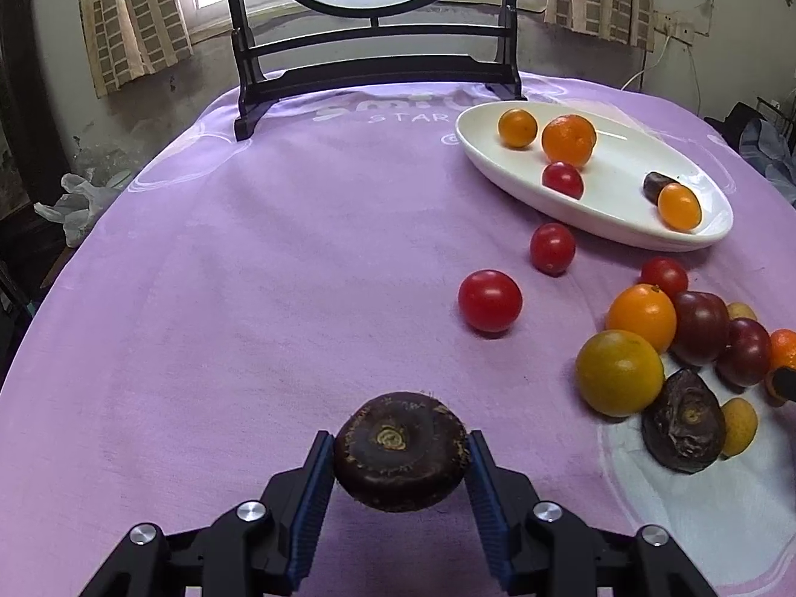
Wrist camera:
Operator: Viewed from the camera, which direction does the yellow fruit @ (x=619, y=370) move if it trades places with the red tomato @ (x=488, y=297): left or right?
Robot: Left
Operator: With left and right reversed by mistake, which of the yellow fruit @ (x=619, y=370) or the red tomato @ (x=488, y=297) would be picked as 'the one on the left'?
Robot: The yellow fruit
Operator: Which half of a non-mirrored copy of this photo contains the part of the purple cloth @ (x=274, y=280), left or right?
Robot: Left
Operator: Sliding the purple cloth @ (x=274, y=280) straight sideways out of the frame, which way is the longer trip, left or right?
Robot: Right
